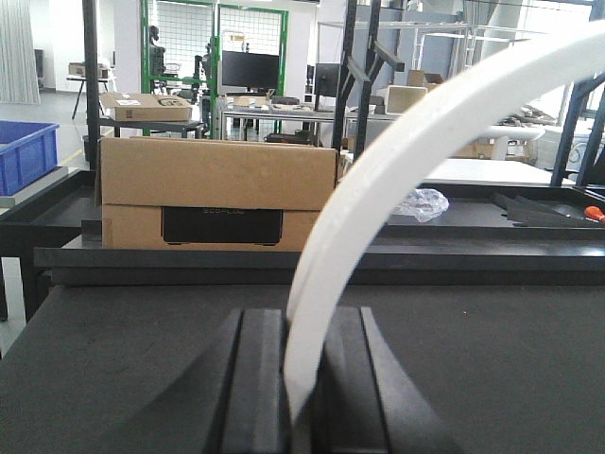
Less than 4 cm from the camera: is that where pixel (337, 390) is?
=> No
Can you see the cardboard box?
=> Yes
